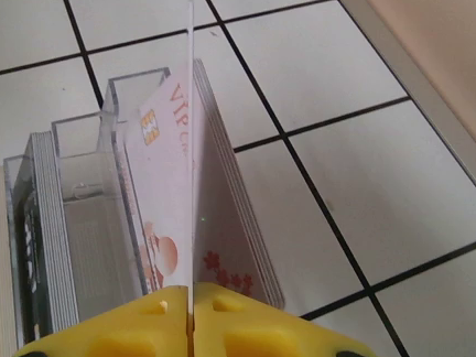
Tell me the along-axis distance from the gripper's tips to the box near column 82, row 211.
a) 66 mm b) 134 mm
a)
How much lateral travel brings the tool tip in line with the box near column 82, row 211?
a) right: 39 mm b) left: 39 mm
b)
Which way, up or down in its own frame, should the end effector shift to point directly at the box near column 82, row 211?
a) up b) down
b)
